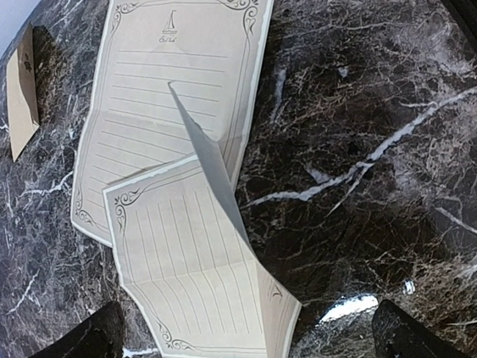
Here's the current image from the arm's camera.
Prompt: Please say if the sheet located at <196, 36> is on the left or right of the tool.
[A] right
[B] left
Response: [B]

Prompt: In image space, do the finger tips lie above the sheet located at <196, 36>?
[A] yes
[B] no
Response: [B]

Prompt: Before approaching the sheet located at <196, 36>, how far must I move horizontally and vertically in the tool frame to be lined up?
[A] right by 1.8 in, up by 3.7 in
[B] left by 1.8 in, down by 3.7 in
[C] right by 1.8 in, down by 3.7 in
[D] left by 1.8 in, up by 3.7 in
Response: [D]

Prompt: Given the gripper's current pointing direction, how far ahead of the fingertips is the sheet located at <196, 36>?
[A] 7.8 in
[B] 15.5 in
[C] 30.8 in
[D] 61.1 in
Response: [A]

